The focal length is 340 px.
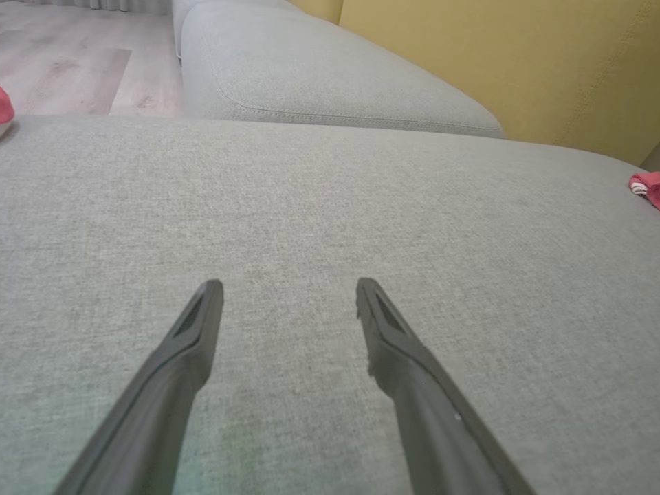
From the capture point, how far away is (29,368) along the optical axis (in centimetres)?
9.4

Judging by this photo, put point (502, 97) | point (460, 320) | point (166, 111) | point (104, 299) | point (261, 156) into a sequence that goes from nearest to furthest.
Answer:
point (104, 299) → point (460, 320) → point (261, 156) → point (502, 97) → point (166, 111)

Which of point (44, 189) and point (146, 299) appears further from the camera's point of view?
point (44, 189)

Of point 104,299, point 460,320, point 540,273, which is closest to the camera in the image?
point 104,299

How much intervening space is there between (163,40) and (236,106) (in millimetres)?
2173

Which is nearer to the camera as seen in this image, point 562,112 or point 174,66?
point 562,112

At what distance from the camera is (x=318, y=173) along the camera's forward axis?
234 mm

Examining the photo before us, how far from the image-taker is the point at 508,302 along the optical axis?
0.571 ft

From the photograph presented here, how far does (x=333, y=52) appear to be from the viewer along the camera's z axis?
686 mm

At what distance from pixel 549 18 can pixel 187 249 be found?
796mm

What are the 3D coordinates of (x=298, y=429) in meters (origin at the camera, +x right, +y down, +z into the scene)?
(-0.010, 0.059, 0.105)

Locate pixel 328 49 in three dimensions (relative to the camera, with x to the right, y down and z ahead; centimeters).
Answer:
(-0.5, -41.1, 71.0)

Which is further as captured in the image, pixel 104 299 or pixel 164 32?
pixel 164 32

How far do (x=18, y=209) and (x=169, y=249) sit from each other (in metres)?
0.081

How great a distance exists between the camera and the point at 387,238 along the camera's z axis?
19.1cm

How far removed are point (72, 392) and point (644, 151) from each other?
0.991 m

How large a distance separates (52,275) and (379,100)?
54.2 cm

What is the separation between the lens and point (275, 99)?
488 mm

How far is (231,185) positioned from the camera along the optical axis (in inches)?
7.81

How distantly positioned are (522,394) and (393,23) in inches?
47.10

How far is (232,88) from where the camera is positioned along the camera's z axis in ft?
1.651

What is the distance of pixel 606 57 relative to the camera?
1.923ft

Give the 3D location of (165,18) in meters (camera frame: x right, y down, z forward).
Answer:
(-1.352, -1.903, 2.650)
